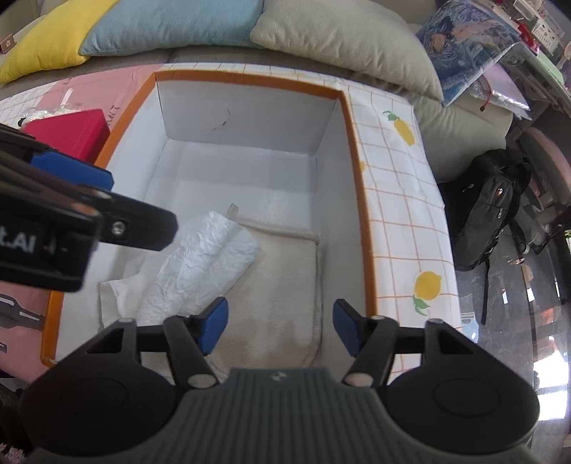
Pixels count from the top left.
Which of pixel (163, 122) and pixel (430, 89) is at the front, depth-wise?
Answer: pixel (163, 122)
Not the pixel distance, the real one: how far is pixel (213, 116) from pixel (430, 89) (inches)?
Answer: about 19.9 in
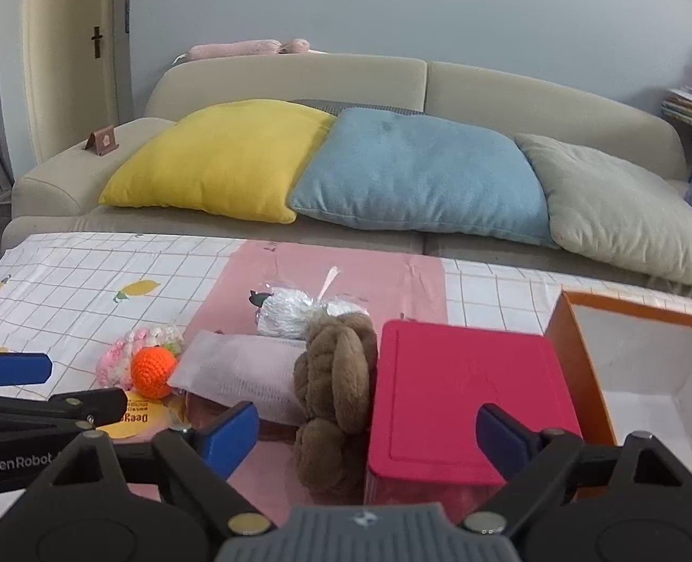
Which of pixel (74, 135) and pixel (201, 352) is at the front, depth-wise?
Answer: pixel (201, 352)
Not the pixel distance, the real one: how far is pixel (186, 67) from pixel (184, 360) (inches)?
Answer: about 53.8 in
